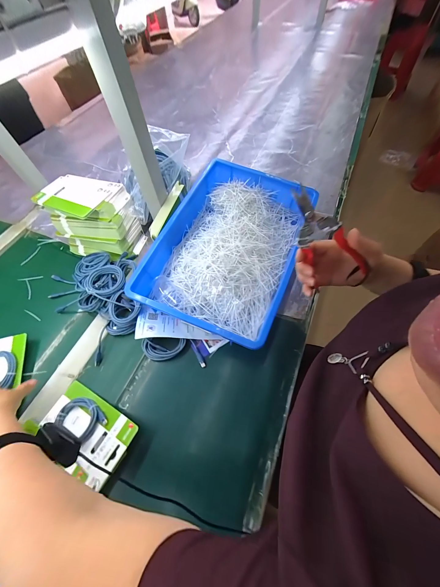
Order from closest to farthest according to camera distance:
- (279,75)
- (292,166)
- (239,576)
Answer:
(239,576) → (292,166) → (279,75)

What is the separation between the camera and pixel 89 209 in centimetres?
50.3

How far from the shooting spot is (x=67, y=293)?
0.554 meters

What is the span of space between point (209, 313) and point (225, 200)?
0.292 metres

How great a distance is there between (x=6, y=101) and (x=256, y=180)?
1.808 m

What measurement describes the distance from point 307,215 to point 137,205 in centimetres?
44.2

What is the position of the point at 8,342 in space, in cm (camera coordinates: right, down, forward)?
(-45.4, 10.6, 47.8)

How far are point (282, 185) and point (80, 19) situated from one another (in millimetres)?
445

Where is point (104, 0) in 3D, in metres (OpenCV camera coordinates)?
(-0.151, -0.384, 0.292)

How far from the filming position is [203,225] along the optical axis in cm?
57.6

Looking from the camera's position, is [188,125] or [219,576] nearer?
[219,576]

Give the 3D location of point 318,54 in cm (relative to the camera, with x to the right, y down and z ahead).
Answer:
(60.3, -146.6, 136.5)

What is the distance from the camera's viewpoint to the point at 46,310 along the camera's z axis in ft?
1.762

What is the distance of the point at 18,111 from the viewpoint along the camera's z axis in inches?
55.12

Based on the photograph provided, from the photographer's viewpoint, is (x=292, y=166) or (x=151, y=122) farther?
(x=151, y=122)

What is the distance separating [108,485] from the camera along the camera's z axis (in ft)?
1.117

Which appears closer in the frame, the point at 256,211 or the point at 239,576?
the point at 239,576

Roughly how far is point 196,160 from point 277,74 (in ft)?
3.076

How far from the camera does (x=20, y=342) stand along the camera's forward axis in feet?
1.571

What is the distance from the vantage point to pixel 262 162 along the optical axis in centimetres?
77.1

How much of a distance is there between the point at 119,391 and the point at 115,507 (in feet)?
0.780

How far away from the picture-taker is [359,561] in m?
0.113

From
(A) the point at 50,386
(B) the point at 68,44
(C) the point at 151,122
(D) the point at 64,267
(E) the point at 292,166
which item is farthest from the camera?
(C) the point at 151,122
